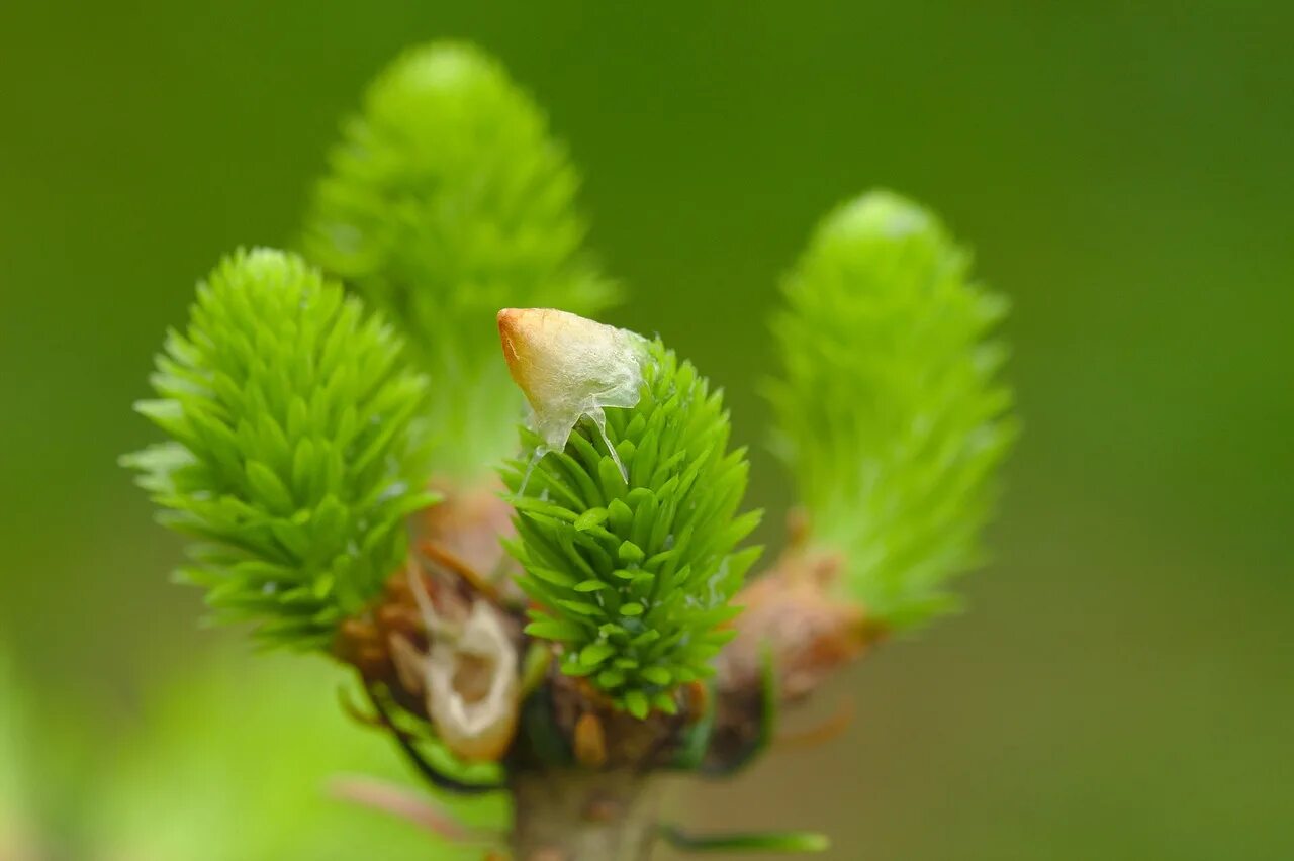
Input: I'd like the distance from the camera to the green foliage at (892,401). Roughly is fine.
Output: Maybe 0.11 m.
